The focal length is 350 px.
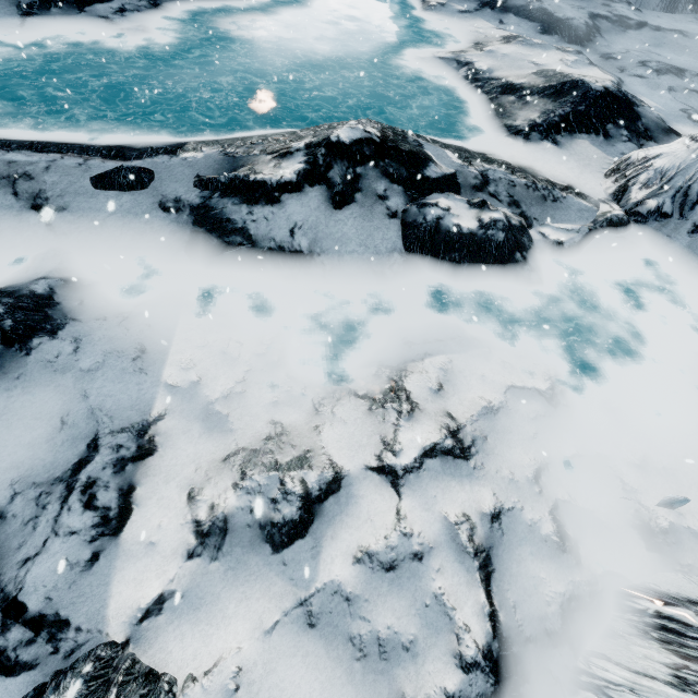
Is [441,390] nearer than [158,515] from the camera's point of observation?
No

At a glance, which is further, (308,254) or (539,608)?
(308,254)

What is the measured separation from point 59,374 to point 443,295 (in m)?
4.74

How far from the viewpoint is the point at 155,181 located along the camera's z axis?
534 centimetres

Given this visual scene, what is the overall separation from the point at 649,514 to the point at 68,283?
698 centimetres

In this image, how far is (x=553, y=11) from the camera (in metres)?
13.4

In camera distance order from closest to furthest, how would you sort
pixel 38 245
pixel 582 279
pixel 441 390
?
pixel 441 390 < pixel 38 245 < pixel 582 279

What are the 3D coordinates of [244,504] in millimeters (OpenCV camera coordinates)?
(-872, 1301, 2922)

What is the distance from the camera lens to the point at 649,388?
4547 millimetres

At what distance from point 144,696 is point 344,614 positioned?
1358 mm

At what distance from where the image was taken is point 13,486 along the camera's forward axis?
2.96 m

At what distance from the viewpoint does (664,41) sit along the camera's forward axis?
1395cm

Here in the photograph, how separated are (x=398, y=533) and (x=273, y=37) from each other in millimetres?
14179

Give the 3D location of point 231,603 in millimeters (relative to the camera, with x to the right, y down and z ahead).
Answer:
(-896, 1945, 2666)

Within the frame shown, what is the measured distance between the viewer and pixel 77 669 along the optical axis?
87.6 inches

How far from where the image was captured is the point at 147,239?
16.2ft

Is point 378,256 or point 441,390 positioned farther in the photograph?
point 378,256

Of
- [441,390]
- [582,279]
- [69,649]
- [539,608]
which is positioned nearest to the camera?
[69,649]

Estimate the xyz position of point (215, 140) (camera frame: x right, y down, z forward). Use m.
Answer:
(-2.47, -3.85, 6.44)

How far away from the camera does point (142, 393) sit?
354 cm

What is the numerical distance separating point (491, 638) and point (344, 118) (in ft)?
31.1

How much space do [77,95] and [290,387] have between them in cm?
865

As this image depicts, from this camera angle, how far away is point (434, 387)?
12.8 ft
